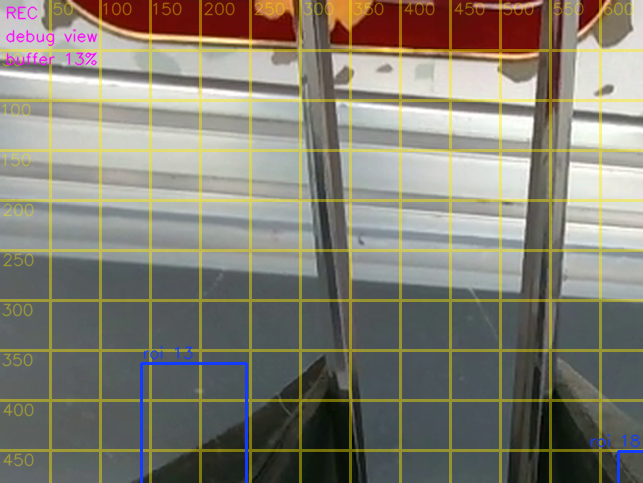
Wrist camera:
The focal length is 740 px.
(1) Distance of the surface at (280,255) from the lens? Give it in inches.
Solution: From the viewpoint of this photo, the surface at (280,255) is 12.5 in away.
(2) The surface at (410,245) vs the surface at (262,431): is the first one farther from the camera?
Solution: yes
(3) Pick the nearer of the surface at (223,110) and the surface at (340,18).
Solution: Checking the surface at (223,110) against the surface at (340,18), the one with less depth is the surface at (340,18).
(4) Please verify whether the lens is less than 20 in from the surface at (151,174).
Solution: yes
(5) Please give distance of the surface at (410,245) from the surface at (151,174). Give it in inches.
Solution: The actual distance between the surface at (410,245) and the surface at (151,174) is close to 4.1 in.
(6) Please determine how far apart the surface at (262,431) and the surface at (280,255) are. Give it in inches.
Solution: The surface at (262,431) and the surface at (280,255) sit about 8.5 in from each other.
